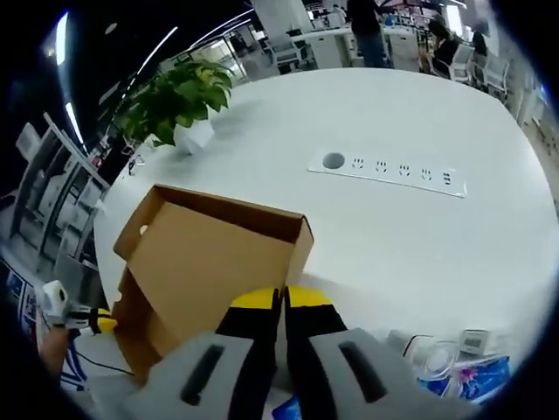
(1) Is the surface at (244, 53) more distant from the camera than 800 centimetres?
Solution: No.
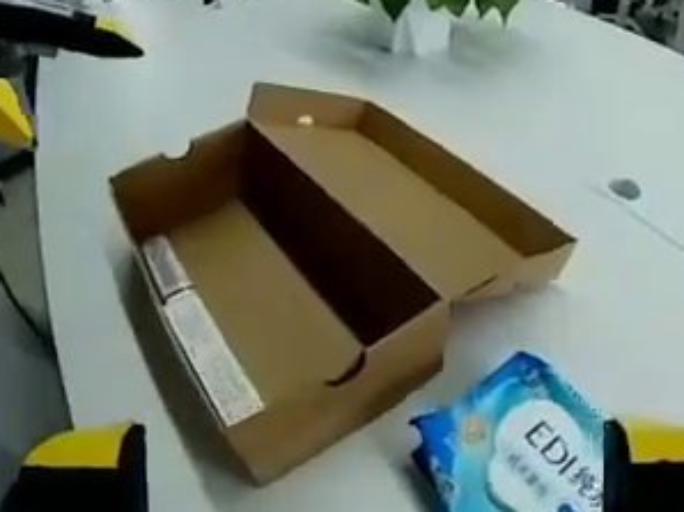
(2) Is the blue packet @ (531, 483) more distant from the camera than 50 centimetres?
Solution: No.
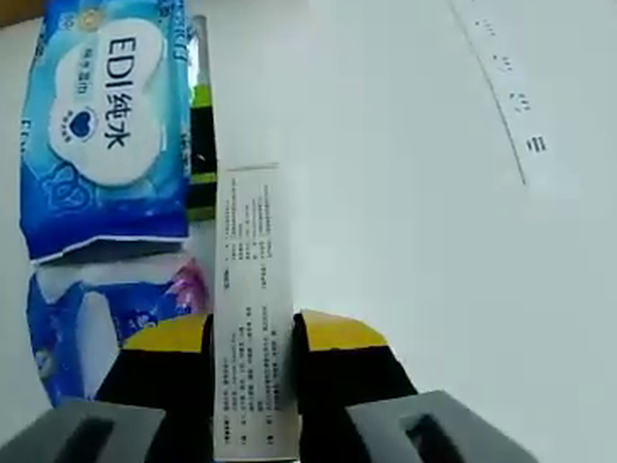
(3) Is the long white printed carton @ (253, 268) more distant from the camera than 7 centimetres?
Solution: Yes.
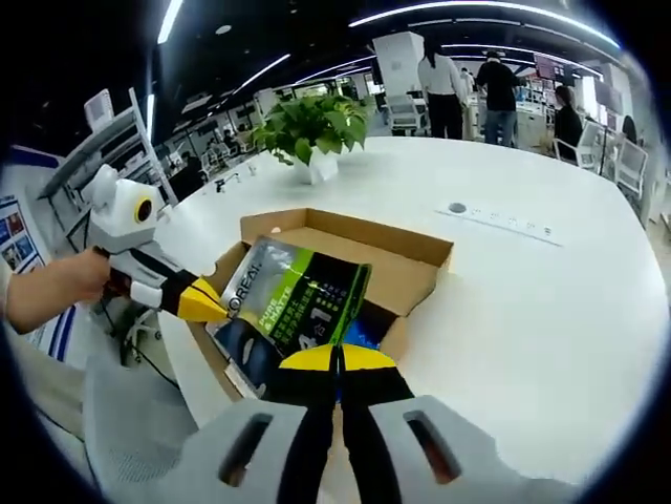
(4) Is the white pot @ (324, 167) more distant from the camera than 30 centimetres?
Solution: Yes.
